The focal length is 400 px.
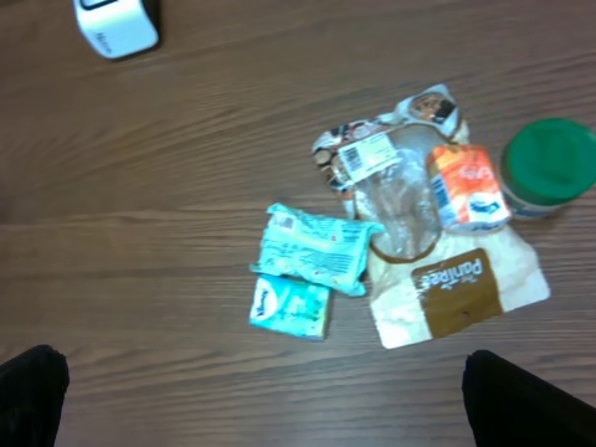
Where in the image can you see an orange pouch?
(468, 188)

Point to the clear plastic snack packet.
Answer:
(402,207)

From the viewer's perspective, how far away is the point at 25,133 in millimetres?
555

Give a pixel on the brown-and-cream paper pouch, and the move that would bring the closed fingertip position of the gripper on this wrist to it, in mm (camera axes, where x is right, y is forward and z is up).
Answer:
(458, 288), offset (148, 271, -23)

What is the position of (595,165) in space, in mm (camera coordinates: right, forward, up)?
(219, 310, 43)

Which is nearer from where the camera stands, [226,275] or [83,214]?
[226,275]

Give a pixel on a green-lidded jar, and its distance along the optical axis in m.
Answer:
(551, 158), 0.318 m

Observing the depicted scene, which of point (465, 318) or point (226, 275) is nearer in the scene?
point (465, 318)

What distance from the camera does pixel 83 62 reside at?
0.560 meters

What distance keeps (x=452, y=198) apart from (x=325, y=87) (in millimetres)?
204

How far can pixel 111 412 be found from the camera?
1.434 feet

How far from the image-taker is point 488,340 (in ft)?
1.228

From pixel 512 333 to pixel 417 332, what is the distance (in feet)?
0.271

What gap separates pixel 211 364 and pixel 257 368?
0.168 ft

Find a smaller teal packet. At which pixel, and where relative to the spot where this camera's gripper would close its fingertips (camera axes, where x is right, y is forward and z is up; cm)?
[292,306], offset (0.0, 29.8, -4.6)

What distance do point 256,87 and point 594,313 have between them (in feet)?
1.344

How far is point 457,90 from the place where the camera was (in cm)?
43.1

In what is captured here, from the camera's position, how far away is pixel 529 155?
0.321 m

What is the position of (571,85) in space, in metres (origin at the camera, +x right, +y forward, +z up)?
(0.267, 0.407, 0.135)

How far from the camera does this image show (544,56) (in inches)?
16.51

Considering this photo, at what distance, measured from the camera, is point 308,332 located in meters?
0.383

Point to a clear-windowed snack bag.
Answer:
(388,168)

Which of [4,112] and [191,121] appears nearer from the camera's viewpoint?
[191,121]
